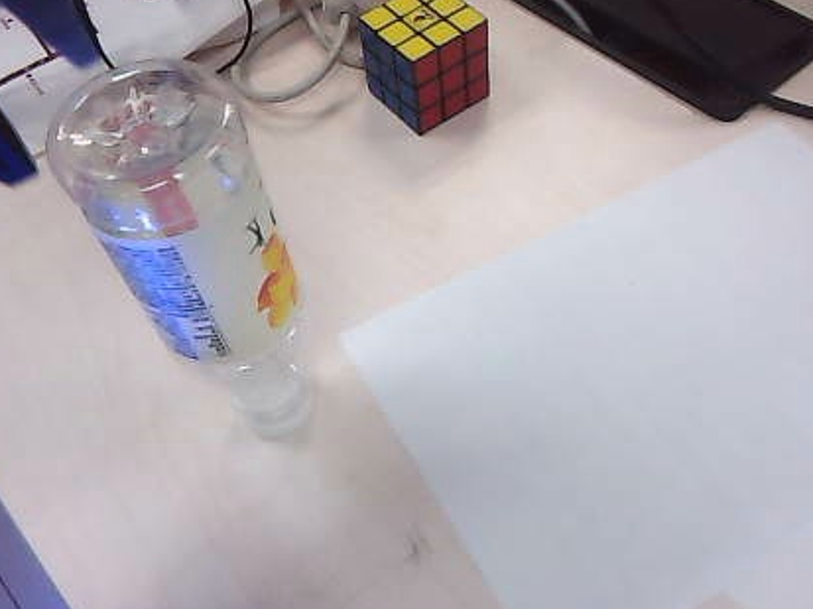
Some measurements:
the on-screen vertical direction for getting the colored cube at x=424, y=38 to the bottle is down
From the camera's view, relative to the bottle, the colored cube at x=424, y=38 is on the right.
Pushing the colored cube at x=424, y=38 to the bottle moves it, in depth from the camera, closer
